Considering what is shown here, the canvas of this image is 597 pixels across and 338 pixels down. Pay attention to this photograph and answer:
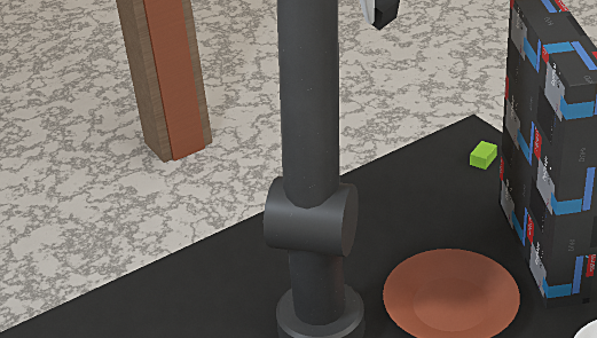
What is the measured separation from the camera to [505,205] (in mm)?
1164

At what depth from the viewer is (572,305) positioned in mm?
1052

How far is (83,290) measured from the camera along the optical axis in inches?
96.88

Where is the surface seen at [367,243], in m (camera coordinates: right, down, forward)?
(0.082, 0.089, 1.158)

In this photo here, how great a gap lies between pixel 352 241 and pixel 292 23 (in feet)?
0.790

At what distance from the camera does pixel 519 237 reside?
1120 millimetres

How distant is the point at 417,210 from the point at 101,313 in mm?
397

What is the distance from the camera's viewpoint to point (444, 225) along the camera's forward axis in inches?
46.23

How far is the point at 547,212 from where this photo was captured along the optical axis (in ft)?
3.280

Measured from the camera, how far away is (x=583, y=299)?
104.8 cm

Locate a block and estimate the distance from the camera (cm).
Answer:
[482,155], 125.0 cm

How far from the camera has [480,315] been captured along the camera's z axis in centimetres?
104.5

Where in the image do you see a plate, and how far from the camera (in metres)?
(450,297), 1.071 metres

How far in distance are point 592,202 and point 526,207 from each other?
0.117 meters

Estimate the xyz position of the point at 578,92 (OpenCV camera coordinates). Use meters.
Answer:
(0.256, -0.070, 0.885)

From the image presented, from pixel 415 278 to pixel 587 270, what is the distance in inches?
7.38
